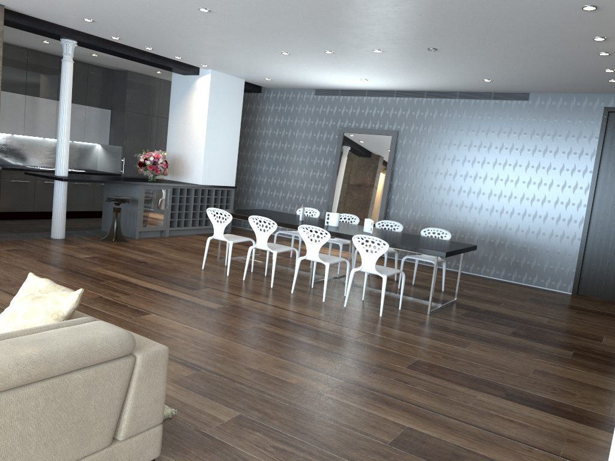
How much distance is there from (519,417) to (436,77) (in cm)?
569

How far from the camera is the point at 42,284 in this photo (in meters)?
2.72

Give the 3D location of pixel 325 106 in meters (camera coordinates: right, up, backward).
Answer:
(0.34, 2.40, -10.32)

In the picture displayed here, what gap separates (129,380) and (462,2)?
13.1ft

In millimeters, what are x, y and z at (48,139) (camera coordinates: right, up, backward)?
(-5024, 1764, -10325)

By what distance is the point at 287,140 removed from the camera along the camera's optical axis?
427 inches

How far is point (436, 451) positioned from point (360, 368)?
1165 mm

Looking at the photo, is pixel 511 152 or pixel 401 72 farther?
pixel 511 152

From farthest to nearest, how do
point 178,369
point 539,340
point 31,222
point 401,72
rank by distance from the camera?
1. point 31,222
2. point 401,72
3. point 539,340
4. point 178,369

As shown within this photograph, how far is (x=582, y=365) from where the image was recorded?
4.72 metres

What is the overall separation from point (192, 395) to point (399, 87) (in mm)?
7202

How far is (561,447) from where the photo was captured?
10.3 feet

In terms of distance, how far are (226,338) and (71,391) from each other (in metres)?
2.37

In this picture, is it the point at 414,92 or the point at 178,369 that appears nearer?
the point at 178,369

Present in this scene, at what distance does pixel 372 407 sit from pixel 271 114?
850 cm

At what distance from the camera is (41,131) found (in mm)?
9800

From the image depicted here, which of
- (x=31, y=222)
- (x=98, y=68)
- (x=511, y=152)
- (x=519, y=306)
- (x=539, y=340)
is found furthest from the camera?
(x=98, y=68)

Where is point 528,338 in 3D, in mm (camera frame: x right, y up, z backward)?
(2236, -1095, -5382)

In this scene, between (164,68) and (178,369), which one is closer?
(178,369)

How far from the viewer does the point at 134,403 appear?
2.31m

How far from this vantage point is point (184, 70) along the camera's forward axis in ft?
30.6

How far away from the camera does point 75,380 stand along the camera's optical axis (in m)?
2.05

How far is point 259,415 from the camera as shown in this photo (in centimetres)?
312
